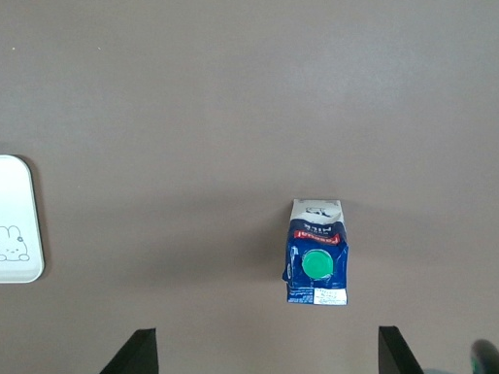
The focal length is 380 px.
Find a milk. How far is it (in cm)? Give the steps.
Pixel: (316, 255)
Endpoints: (286, 251), (348, 252)
Size in pixels = sqrt((348 - 286)^2 + (252 - 251)^2) = 62 px
Actual size ≈ 7.3 cm
Depth = focal length * actual size / size in pixels = 380 * 7.3 / 62 = 44.7 cm
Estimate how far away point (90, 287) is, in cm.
64.7
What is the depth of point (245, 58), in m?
0.57
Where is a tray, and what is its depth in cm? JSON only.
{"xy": [3, 204], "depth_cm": 62.1}
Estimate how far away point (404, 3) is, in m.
0.54
